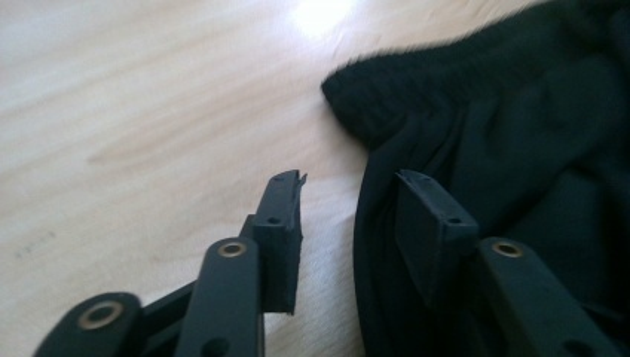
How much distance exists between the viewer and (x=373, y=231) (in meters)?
0.11

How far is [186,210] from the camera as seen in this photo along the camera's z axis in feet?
0.44

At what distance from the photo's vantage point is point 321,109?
0.522ft

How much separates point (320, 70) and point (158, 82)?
83 mm

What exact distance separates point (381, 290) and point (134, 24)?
0.19 m

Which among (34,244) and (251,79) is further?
(251,79)

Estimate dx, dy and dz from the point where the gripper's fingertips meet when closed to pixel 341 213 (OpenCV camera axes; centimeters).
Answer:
(0.1, 0.7, 2.2)

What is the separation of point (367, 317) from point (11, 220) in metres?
0.14

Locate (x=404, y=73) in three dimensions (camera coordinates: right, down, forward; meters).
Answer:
(0.047, -0.055, 0.168)

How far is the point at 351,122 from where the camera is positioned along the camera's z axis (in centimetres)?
14.9

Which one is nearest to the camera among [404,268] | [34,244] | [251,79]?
[404,268]

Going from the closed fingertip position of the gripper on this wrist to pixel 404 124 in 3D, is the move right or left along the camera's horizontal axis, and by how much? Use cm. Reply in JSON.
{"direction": "right", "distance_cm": 3.1}

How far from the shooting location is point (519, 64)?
0.570 ft

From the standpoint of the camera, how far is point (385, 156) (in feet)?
0.42

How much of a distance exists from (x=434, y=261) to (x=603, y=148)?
12.6 cm

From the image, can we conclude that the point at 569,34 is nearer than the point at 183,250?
No

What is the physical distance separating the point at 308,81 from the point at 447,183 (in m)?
0.09

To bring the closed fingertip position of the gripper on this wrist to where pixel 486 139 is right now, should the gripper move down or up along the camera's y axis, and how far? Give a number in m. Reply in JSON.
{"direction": "up", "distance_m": 0.026}

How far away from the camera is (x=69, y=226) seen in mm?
128

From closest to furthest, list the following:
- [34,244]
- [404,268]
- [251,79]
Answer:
1. [404,268]
2. [34,244]
3. [251,79]

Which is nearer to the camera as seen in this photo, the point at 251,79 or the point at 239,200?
the point at 239,200

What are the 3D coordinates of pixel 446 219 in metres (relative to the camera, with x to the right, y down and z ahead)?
(0.030, 0.009, 0.075)

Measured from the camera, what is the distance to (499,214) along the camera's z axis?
12.0 centimetres

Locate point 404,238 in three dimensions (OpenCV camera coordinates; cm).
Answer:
(2.6, 1.7, 9.4)

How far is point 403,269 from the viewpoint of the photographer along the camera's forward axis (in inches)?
3.95

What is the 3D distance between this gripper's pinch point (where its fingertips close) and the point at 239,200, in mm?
47

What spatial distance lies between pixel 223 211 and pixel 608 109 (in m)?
0.19
